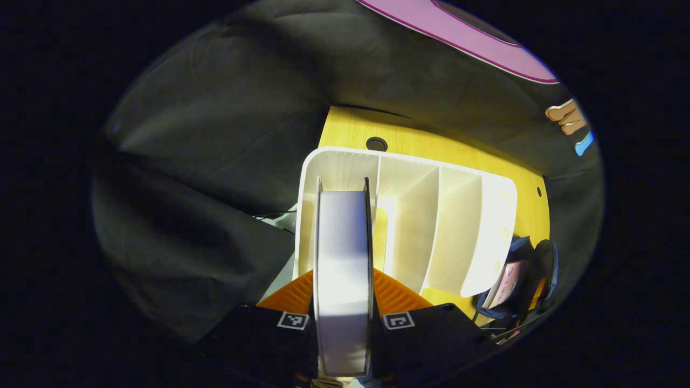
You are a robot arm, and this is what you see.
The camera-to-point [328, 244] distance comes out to 0.114 m.
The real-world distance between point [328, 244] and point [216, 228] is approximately 0.499 m.
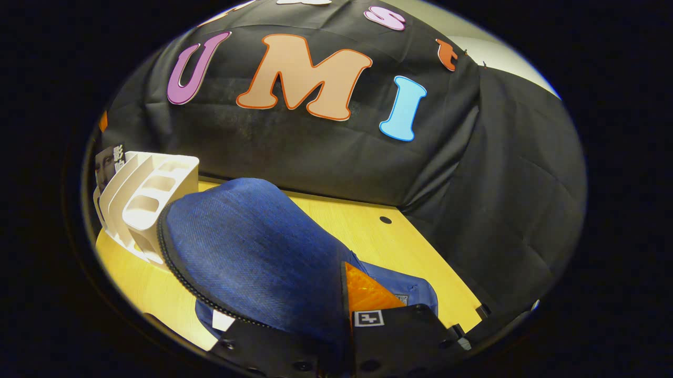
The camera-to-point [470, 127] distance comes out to 0.646 m.
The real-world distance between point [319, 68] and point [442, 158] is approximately 0.697 m.
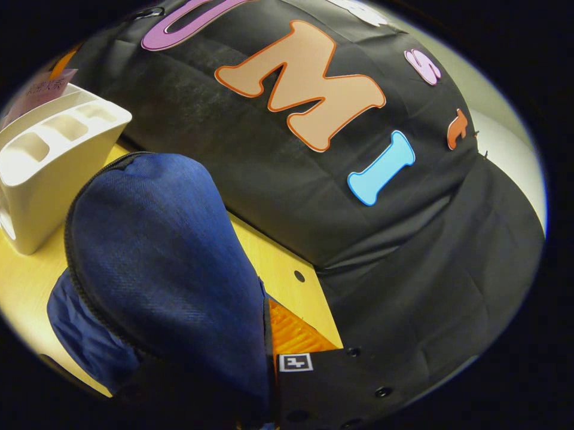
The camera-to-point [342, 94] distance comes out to 0.383 m.
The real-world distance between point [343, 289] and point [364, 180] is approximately 0.675 m.
